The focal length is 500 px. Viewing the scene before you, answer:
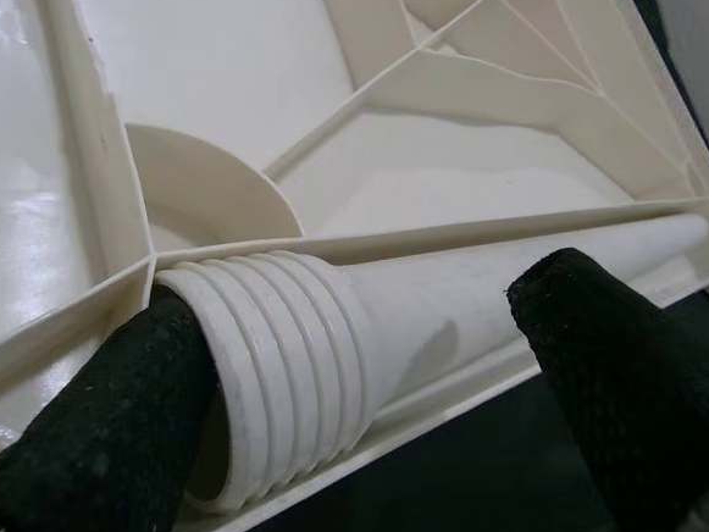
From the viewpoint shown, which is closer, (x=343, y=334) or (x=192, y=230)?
(x=343, y=334)

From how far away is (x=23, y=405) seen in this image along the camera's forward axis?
0.09 meters

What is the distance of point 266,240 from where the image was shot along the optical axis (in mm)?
110

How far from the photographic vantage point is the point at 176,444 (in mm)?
69

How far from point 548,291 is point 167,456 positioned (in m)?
0.07

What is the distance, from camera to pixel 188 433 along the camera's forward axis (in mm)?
72

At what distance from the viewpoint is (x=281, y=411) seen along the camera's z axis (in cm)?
8.4

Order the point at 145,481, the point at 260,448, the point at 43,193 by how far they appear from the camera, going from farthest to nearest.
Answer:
the point at 43,193 > the point at 260,448 > the point at 145,481

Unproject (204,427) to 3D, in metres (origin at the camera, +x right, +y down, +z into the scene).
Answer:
(-0.025, 0.027, 0.083)

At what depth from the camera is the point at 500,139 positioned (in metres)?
0.24

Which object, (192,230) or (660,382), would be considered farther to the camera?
(192,230)

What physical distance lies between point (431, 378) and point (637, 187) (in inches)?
9.93

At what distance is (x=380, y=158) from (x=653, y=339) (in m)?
0.13

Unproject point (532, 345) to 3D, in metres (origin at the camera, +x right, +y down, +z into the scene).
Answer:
(0.034, 0.015, 0.095)

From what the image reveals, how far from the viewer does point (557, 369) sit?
84 mm

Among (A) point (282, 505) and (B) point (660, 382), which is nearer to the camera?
(B) point (660, 382)

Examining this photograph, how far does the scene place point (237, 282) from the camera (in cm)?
8.8

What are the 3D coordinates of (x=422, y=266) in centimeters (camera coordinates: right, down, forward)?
(1.8, 0.0, 13.1)

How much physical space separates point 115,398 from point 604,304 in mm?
72

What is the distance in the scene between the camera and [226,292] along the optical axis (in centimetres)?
8.5

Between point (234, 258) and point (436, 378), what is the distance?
0.06 m

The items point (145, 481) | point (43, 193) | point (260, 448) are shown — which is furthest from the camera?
point (43, 193)

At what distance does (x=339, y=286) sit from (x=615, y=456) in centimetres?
5.5
